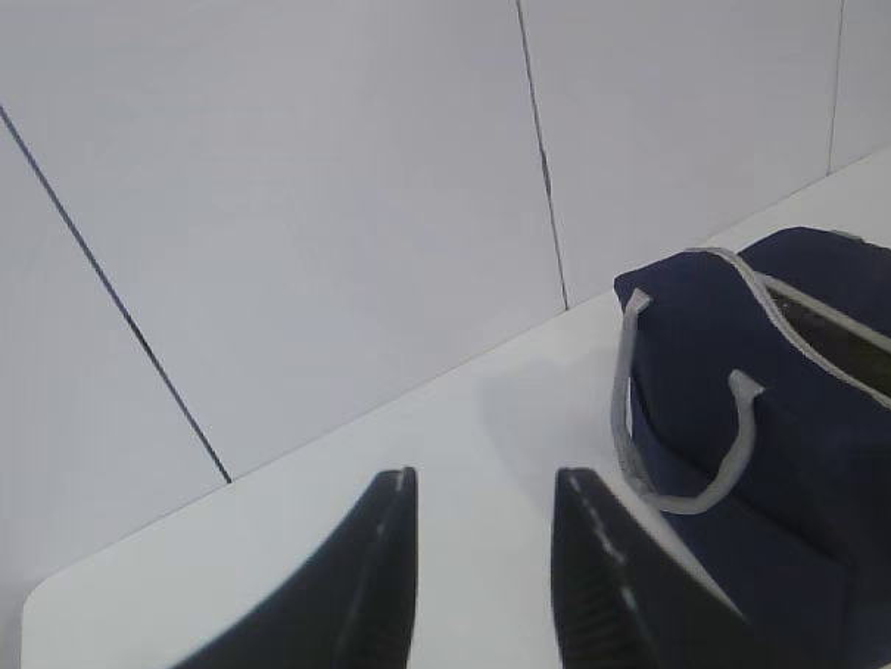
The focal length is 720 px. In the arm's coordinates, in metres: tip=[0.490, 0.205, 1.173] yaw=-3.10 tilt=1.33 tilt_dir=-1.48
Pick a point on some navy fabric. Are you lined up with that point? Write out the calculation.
Navy fabric: at (813, 544)
Going straight down, the gripper lands: below the image
Error right in the image ~ 0.132 m
Error up in the image ~ 0.167 m
Image right, in the arm's axes = (cos(yaw), sin(yaw)) = (cos(-3.10), sin(-3.10)) = (-0.999, -0.042)
Image up, in the arm's axes = (-sin(yaw), cos(yaw)) = (0.042, -0.999)
Move = error right * image right + error up * image up = 0.132 * (-0.999, -0.042) + 0.167 * (0.042, -0.999) = (-0.125, -0.172) m
Target = tip + move = (0.490, 0.205) + (-0.125, -0.172) = (0.365, 0.033) m
Length of the move = sqrt((-0.125)**2 + (-0.172)**2) = 0.213 m
Lined up (within 0.02 m)? 0.213 >= 0.02, so no
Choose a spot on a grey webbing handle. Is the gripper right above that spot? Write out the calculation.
Grey webbing handle: at (744, 389)
Going straight down, the gripper lands: below the image
Error right in the image ~ 0.111 m
Error up in the image ~ 0.217 m
Image right, in the arm's axes = (cos(yaw), sin(yaw)) = (cos(-3.10), sin(-3.10)) = (-0.999, -0.042)
Image up, in the arm's axes = (-sin(yaw), cos(yaw)) = (0.042, -0.999)
Move = error right * image right + error up * image up = 0.111 * (-0.999, -0.042) + 0.217 * (0.042, -0.999) = (-0.102, -0.221) m
Target = tip + move = (0.490, 0.205) + (-0.102, -0.221) = (0.388, -0.016) m
Length of the move = sqrt((-0.102)**2 + (-0.221)**2) = 0.243 m
Lined up (within 0.02 m)? 0.243 >= 0.02, so no
